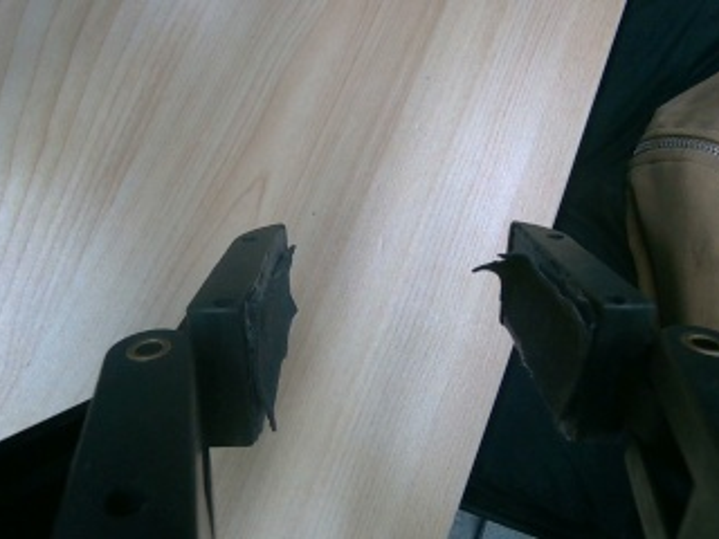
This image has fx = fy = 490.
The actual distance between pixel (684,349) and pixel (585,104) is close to 19.0 cm.
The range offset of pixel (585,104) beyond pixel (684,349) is 15.7 cm.
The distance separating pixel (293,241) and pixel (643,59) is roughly 29.5 cm.
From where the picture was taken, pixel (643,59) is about 33.5 cm away.
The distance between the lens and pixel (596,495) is 30.7 cm.
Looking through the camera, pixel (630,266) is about 29.6 cm away.
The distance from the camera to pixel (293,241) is 19.9 cm.
